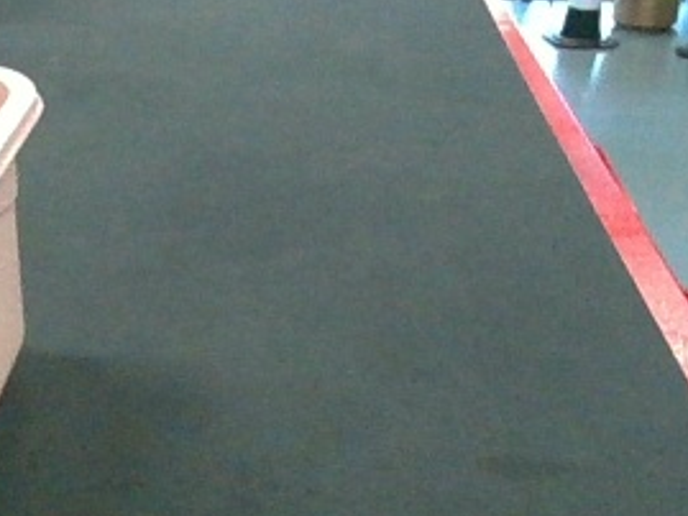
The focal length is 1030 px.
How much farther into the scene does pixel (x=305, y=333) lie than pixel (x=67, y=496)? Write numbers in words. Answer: Fifteen centimetres.
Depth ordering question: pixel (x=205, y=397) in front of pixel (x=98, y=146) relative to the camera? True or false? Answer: True.
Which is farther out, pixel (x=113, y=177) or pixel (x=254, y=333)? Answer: Pixel (x=113, y=177).
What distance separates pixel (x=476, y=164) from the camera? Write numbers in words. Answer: Eighty-six centimetres.
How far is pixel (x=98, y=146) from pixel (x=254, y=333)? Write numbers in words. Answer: Thirty-five centimetres.
